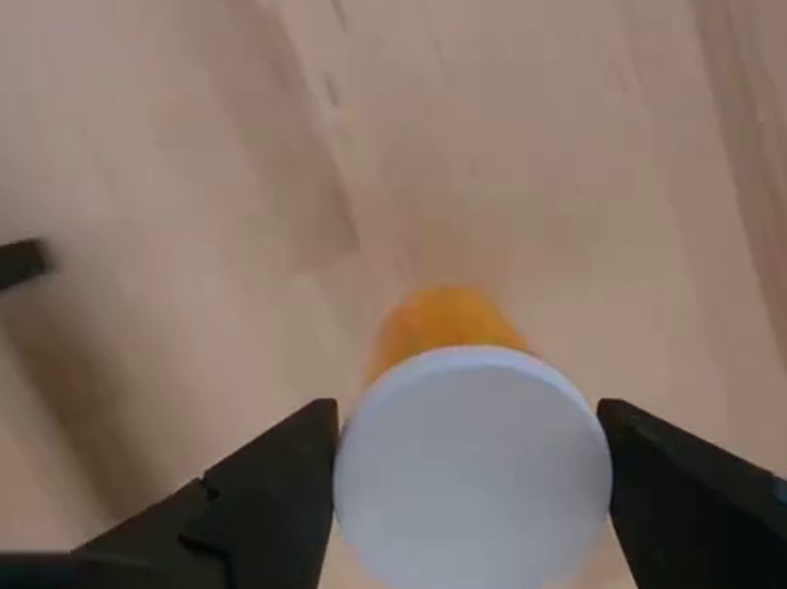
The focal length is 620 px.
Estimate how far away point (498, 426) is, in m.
0.09
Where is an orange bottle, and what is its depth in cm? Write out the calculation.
Position in the image: (467, 454)
Opposite edges: (334, 476), (610, 476)
Apparent size = 610 − 334 = 276 px
Real size ≈ 4.2 cm
Depth = focal length × real size / apparent size = 620 × 4.2 / 276 = 9.4 cm
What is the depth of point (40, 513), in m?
0.17
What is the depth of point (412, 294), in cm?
19.3
